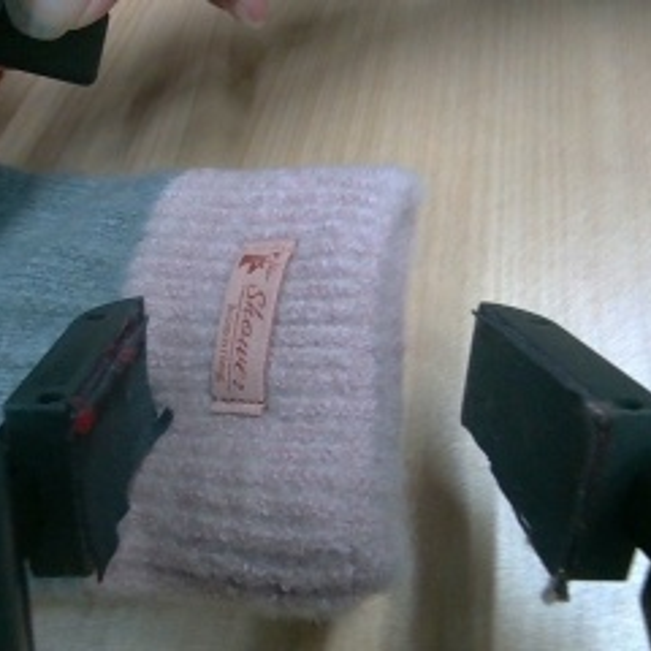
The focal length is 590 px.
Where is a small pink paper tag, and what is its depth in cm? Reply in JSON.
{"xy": [256, 275], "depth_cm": 10.4}
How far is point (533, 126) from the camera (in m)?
0.156
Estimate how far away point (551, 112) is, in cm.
15.7
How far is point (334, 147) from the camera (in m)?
0.164
